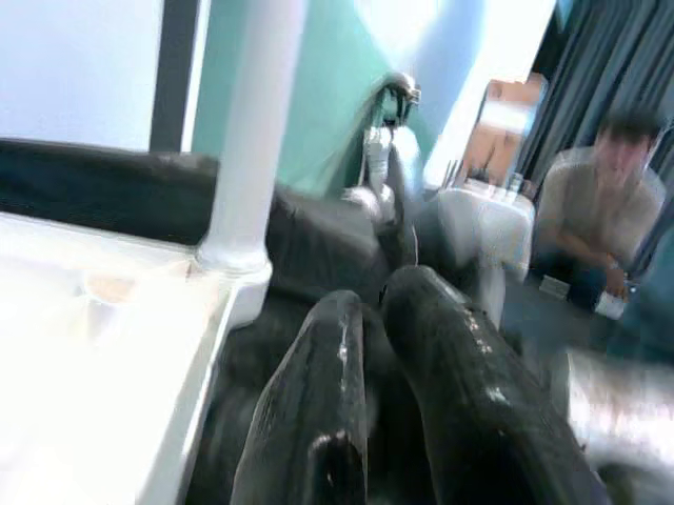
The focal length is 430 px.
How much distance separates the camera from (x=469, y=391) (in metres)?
0.061

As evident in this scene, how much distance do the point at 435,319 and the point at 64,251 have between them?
1.026 feet

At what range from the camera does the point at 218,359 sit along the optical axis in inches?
9.47

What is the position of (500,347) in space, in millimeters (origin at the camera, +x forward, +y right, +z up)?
(67, 25, -15)

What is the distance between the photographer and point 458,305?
0.254 feet

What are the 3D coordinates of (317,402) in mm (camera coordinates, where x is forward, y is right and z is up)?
(61, -4, -22)

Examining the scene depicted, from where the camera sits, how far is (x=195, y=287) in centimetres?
30.0

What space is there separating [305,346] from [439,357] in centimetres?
2.2

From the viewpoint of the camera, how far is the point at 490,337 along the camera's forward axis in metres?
0.069

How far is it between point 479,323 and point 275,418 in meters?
0.037

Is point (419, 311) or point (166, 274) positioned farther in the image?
point (166, 274)

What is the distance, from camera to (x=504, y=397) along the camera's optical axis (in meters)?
0.059

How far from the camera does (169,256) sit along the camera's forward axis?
0.331 meters

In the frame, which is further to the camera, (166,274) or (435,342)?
(166,274)

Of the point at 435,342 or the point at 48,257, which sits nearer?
the point at 435,342

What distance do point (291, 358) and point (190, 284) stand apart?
25.1 centimetres

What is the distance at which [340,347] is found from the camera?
0.232 feet

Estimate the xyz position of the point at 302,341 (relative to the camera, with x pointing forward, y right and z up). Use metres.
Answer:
(0.074, -0.007, -0.016)

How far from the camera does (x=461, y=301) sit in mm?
80

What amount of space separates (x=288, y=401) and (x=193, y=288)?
255mm
